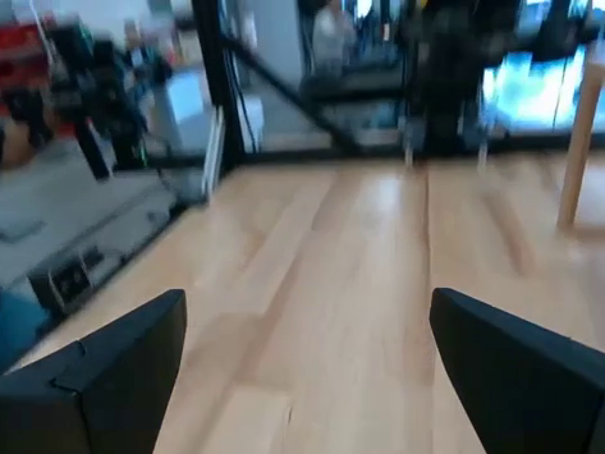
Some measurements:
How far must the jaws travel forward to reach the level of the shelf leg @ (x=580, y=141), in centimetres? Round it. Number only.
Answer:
29
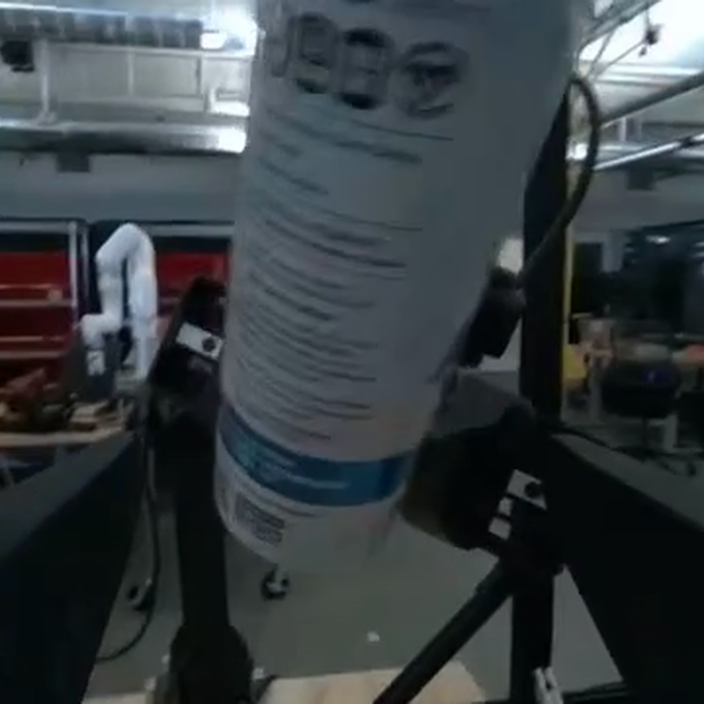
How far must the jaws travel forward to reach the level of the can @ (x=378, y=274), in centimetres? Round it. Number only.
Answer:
3
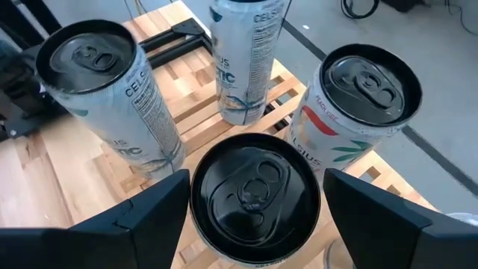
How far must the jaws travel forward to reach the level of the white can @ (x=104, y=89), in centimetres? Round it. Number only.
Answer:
3
